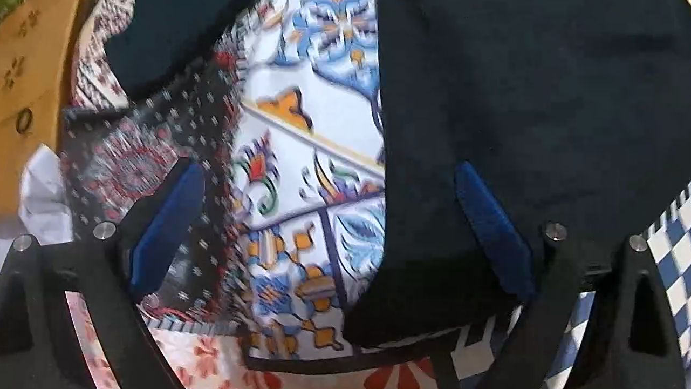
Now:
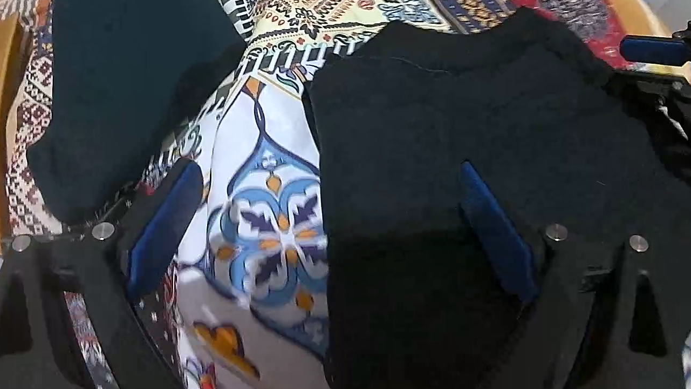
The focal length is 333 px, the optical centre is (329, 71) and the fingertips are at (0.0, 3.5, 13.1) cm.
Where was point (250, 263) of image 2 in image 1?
[314, 39]
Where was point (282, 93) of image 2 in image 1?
out of view
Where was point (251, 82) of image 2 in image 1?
out of view
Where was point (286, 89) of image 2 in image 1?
out of view
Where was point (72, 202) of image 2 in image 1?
[142, 77]
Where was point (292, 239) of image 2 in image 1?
[348, 24]
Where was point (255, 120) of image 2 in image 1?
out of view
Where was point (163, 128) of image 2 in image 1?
[239, 1]
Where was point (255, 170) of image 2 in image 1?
out of view
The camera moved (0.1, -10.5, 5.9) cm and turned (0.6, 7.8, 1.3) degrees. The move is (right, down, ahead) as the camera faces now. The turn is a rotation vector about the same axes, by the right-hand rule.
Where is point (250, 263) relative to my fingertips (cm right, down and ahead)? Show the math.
Same point in image 1: (314, 39)
Lens distortion: too large to triangulate
Depth ≈ 13.3 cm
Right of the camera ≈ -3.7 cm
Down from the camera ≈ 8.9 cm
From the fingertips = (right, down, depth) − fingertips = (-3.7, 8.9, 13.3) − (0.0, 3.5, 13.1) = (-3.7, 5.4, 0.2) cm
Between the fingers? no
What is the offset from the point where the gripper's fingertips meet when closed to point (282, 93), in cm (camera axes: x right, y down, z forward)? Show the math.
Same point in image 1: out of view, so can't triangulate
Depth ≈ 19.1 cm
Right of the camera = (x − centre x) × depth / focal length = (282 − 329) × 19.1 / 333 = -2.7 cm
Down from the camera = (y − centre y) × depth / focal length = (93 − 71) × 19.1 / 333 = 1.3 cm
From the fingertips = (right, down, depth) − fingertips = (-2.7, 1.3, 19.1) − (0.0, 3.5, 13.1) = (-2.7, -2.2, 6.0) cm
Between the fingers? no
